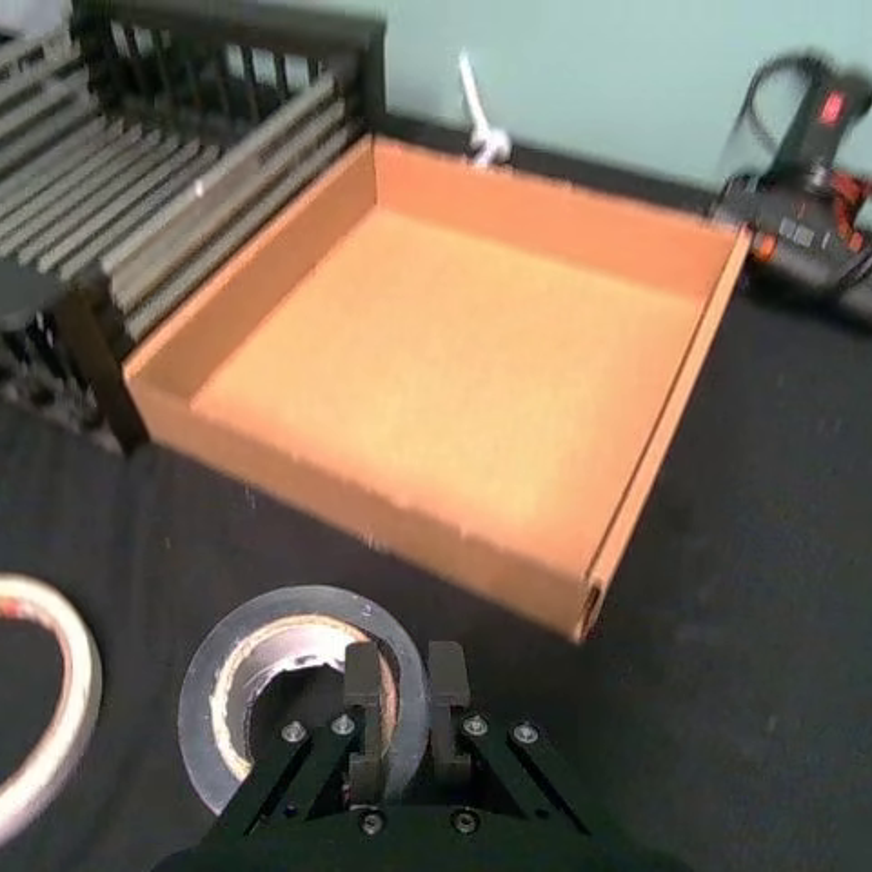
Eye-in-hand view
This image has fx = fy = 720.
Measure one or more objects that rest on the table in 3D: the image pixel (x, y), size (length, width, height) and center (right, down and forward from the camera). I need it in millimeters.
- brown cardboard box: [484, 380], [205, 201, 39], [6, -45, 318] mm

